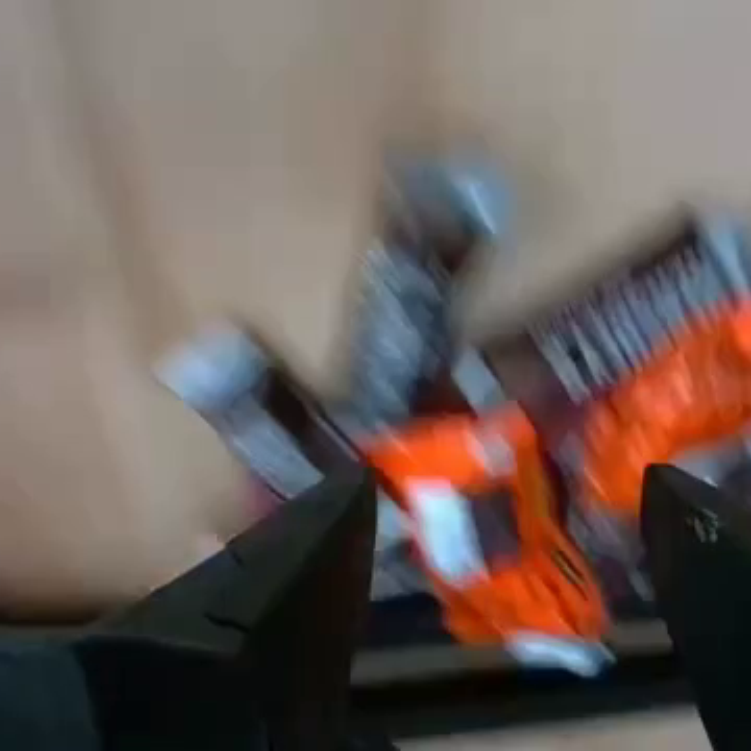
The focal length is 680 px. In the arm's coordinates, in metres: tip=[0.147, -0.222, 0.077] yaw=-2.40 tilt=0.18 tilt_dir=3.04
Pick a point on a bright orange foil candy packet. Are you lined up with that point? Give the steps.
Bright orange foil candy packet: at (716, 376)
Where the gripper would land: (455, 309)
Error right in the picture ≈ 0.066 m
Error up in the picture ≈ -0.015 m
Picture right, in the arm's axes = (cos(yaw), sin(yaw)) = (cos(-2.40), sin(-2.40)) = (-0.737, -0.675)
Picture up, in the arm's axes = (-sin(yaw), cos(yaw)) = (0.675, -0.737)
Move = error right × picture right + error up × picture up = 0.066 × (-0.737, -0.675) + (-0.015) × (0.675, -0.737) = (-0.059, -0.033) m
Goal = tip + move = (0.147, -0.222) + (-0.059, -0.033) = (0.088, -0.255) m
Length of the move = √((-0.059)² + (-0.033)²) = 0.068 m
Lined up (within 0.02 m)? 0.068 ≥ 0.02, so no
